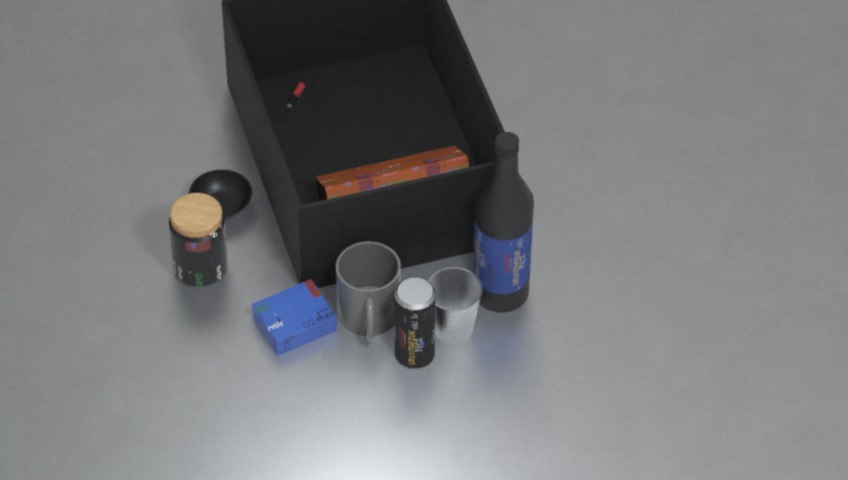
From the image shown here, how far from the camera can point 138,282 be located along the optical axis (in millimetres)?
3663

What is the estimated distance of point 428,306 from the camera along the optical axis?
3475 mm

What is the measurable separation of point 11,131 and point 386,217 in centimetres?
60.2

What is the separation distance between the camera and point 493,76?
391.3 cm

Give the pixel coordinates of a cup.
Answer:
(455, 303)

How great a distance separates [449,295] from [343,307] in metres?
0.142

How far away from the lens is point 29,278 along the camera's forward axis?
144.36 inches

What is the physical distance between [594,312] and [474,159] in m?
0.311

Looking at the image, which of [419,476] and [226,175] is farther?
[226,175]

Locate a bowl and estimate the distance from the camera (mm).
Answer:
[225, 190], 3764 mm

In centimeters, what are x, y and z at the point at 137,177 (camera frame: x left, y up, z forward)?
(39.9, 8.7, 378.5)

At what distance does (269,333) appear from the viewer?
3.577 meters

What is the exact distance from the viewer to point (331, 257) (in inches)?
142.43

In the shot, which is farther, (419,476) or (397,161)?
(397,161)

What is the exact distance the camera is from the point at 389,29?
3.906m

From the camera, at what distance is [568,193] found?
12.369ft

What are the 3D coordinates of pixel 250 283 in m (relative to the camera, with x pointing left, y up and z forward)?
(0.234, -0.059, 3.663)

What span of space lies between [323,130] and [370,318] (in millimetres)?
408
